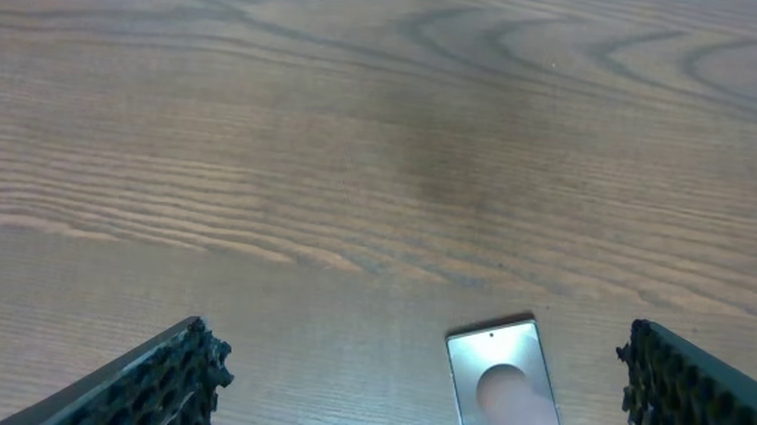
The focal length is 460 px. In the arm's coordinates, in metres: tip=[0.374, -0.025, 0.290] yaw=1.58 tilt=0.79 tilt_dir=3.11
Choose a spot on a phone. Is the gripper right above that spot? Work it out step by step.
Phone: pixel (503, 381)
Spot straight below the gripper: (417, 343)
Gap right in the image ≈ 0.070 m
Gap up in the image ≈ -0.028 m
Image right, in the arm's axes = (cos(yaw), sin(yaw)) = (cos(1.58), sin(1.58)) = (-0.009, 1.000)
Image up, in the arm's axes = (-sin(yaw), cos(yaw)) = (-1.000, -0.009)
Move = gap right × image right + gap up × image up = 0.070 × (-0.009, 1.000) + (-0.028) × (-1.000, -0.009) = (0.027, 0.070) m
Goal = tip + move = (0.374, -0.025) + (0.027, 0.070) = (0.401, 0.045) m
Distance to move = √(0.027² + 0.070²) = 0.075 m
Lined up (within 0.02 m)? 0.075 ≥ 0.02, so no
